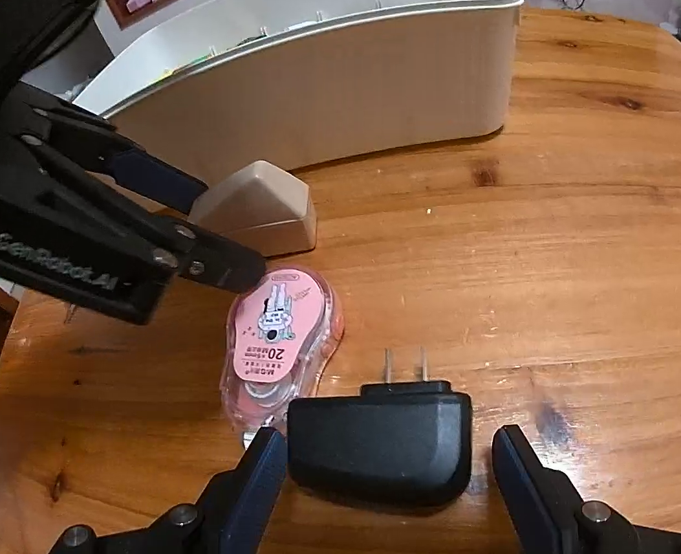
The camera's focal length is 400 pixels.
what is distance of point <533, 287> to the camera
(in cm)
15.0
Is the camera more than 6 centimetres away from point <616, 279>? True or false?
true
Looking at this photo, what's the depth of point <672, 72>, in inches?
9.1
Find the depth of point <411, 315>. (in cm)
15.8
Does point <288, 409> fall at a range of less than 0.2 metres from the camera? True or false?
true
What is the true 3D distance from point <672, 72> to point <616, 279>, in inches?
10.9
